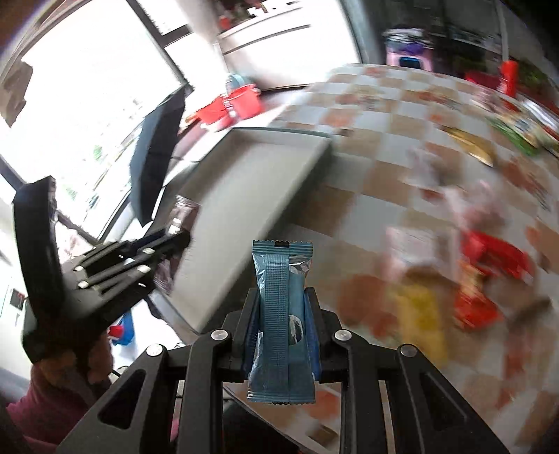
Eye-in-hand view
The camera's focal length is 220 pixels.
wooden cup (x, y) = Can't see any wooden cup
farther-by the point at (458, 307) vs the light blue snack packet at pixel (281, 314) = 3.0 cm
